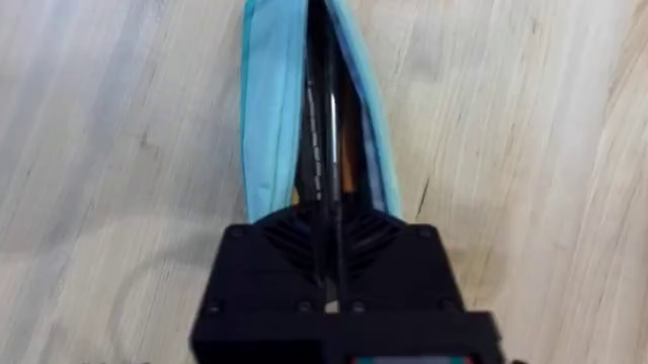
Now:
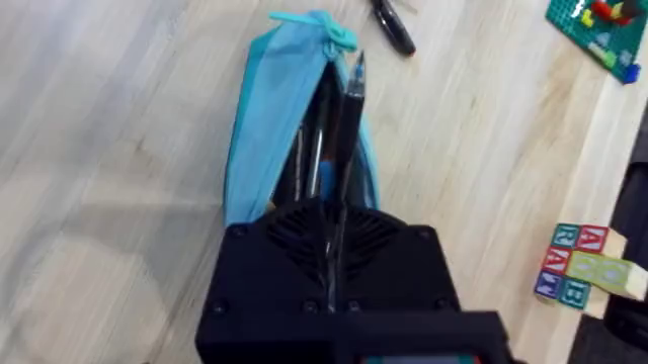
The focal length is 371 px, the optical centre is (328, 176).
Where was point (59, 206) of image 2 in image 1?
[73, 213]
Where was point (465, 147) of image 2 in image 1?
[532, 83]
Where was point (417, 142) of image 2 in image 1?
[466, 87]
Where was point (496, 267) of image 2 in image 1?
[604, 231]
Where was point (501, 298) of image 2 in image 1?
[619, 272]
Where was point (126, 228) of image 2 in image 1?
[141, 228]
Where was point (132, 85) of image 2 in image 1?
[127, 77]
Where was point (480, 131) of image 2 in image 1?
[550, 61]
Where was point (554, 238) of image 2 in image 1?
out of view
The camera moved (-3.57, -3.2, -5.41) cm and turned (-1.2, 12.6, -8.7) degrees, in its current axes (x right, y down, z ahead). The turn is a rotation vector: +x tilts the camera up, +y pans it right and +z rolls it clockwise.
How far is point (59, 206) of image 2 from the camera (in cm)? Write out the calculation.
In image 1: (73, 213)
Lens distortion: small
Corrected for the turn = (73, 213) rotated by (1.2, -12.6, 8.7) degrees = (-74, 158)
Shift in x = -74 - 59 = -133 px
Pixels from centre = -74 - 328 = -402 px
Depth = (focal length * move right - pixels from centre * move ahead) / shift = (371 * (-3.57) - (-402) * (-5.41)) / (-133) = (-1324.47 - 2174.82) / (-133) = -3499.29 / (-133) = 26.3 cm
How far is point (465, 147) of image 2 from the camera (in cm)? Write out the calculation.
In image 1: (532, 83)
Lens distortion: small
Corrected for the turn = (532, 83) rotated by (1.2, -12.6, 8.7) degrees = (448, 107)
Shift in y = 107 - 147 = -40 px
Pixels from centre = 107 - 176 = -69 px
Depth = (focal length * move down - pixels from centre * move ahead) / shift = (371 * (-3.2) - (-69) * (-5.41)) / (-40) = (-1187.2 - 373.29) / (-40) = -1560.49 / (-40) = 39.0 cm
